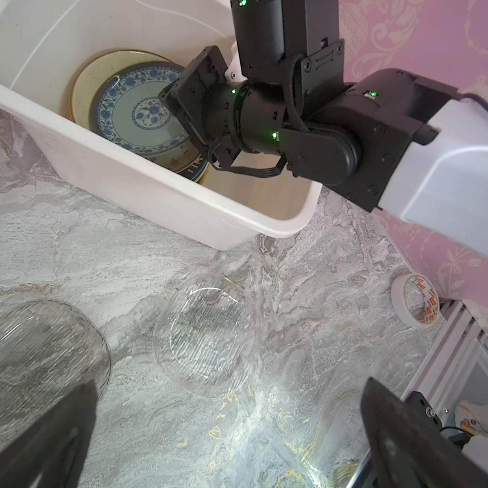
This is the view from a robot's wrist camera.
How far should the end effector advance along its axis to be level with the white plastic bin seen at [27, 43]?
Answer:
257 millimetres
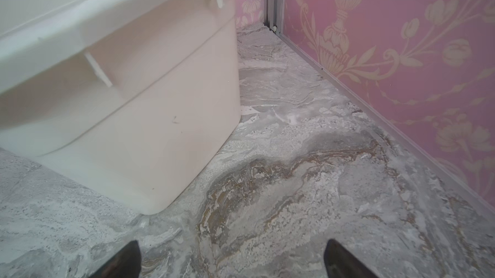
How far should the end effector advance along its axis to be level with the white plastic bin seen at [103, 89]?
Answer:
42 millimetres
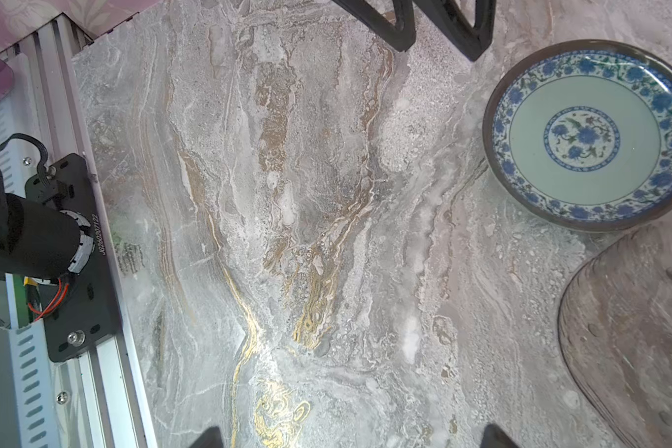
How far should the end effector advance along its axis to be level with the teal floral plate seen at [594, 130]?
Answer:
215 millimetres
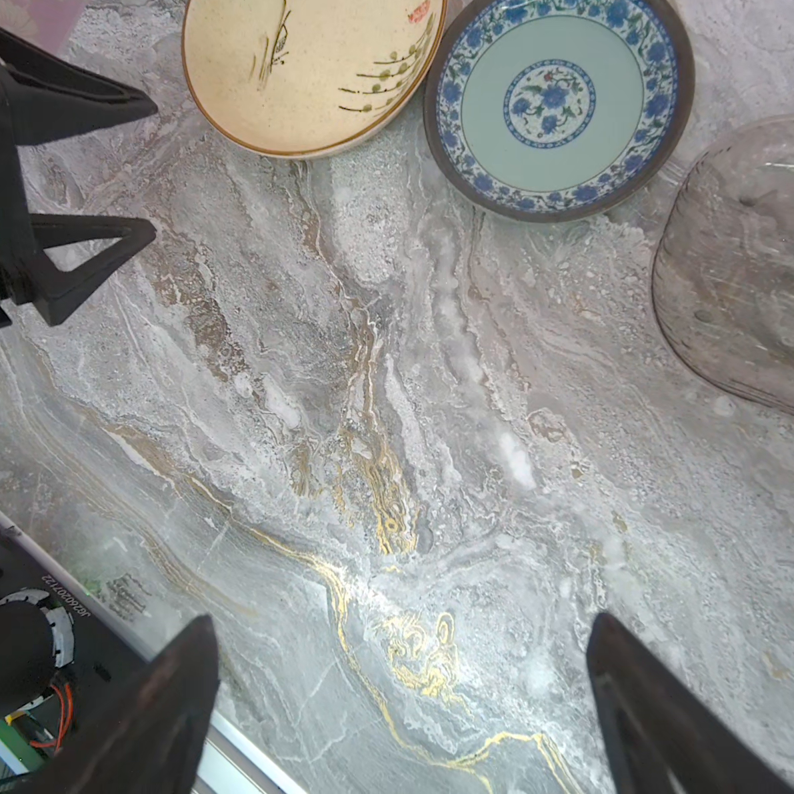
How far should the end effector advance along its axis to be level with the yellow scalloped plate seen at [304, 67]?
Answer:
307 millimetres
